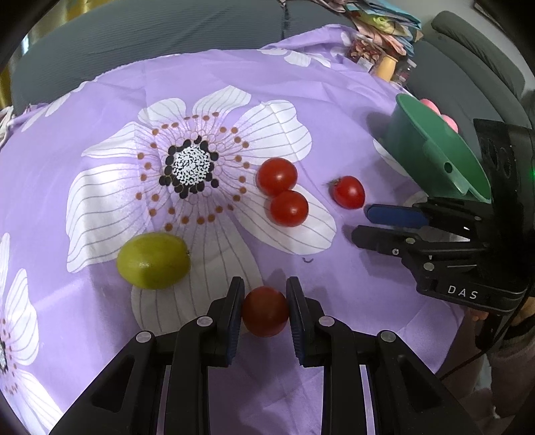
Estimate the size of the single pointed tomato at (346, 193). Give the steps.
Real size ≈ 3.0 cm
Endpoints: (343, 176), (350, 210)
Size in the image = √((350 - 343)² + (210 - 176)²) = 35 px
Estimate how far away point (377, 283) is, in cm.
14.5
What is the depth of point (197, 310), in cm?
11.6
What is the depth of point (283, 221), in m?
0.146
